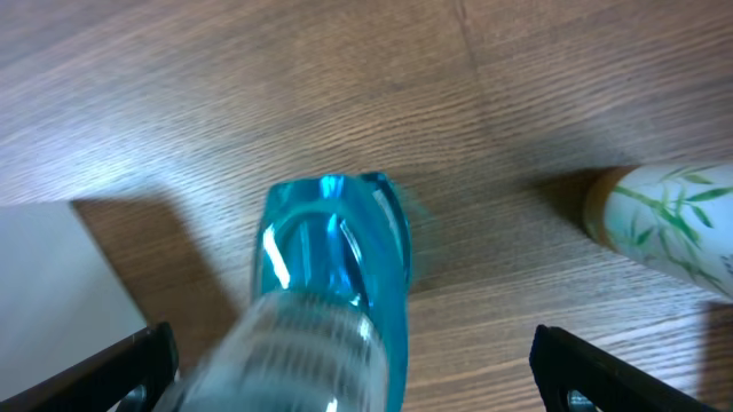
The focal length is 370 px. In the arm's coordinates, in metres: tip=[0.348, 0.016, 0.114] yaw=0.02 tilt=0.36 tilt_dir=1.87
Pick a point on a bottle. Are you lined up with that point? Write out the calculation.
Bottle: at (657, 213)
Going straight down, the gripper lands at: (386, 248)
Offset right in the image ~ 0.104 m
Offset up in the image ~ 0.029 m
Image right, in the arm's axes = (cos(yaw), sin(yaw)) = (cos(0.02), sin(0.02)) = (1.000, 0.020)
Image up, in the arm's axes = (-sin(yaw), cos(yaw)) = (-0.020, 1.000)
Move = offset right * image right + offset up * image up = 0.104 * (1.000, 0.020) + 0.029 * (-0.020, 1.000) = (0.103, 0.031) m
Goal = tip + move = (0.348, 0.016) + (0.103, 0.031) = (0.451, 0.047) m
Length of the move = sqrt(0.103**2 + 0.031**2) = 0.108 m
Lined up (within 0.02 m)? 0.108 >= 0.02, so no
